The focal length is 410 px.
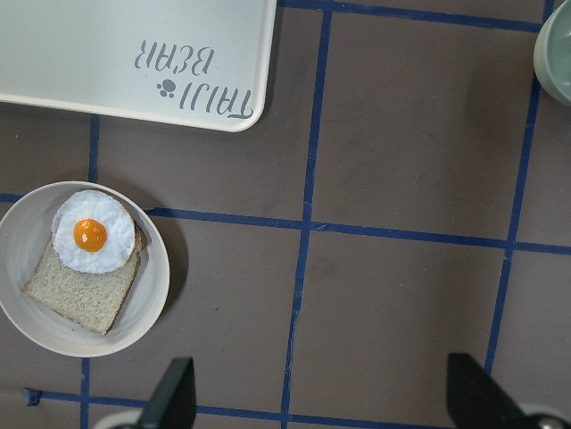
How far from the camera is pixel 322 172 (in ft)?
1.536

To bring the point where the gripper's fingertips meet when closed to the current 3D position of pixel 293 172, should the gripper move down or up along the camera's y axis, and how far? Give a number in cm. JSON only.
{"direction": "up", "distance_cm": 10.5}

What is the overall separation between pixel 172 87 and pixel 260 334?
11.82 inches

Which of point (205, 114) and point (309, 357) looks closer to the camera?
point (205, 114)

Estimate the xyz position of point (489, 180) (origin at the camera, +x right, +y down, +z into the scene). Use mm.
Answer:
(228, -38, 469)

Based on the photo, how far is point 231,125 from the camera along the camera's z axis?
1.503ft

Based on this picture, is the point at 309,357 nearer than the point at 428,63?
No

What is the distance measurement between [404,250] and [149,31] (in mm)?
372

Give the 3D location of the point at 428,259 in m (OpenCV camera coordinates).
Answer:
(0.164, 0.052, 0.482)

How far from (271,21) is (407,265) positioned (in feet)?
1.019

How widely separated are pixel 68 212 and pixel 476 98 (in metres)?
0.464

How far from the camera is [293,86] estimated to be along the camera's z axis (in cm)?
45.5

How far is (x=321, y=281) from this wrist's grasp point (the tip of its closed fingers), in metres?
0.327

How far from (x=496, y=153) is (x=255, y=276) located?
0.307 metres

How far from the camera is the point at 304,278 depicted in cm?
48.5

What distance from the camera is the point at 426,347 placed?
496mm

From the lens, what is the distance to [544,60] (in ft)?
1.331

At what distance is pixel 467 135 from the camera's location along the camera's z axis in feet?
1.516

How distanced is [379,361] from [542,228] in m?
0.245

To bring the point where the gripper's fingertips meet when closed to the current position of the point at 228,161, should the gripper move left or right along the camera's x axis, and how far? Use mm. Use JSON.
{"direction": "left", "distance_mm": 78}

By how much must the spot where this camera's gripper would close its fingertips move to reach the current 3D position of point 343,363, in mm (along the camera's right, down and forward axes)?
(56, 121, 339)

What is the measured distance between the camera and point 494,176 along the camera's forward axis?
46.8cm

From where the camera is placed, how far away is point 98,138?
464 millimetres

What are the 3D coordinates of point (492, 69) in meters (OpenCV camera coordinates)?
(0.224, -0.159, 0.452)
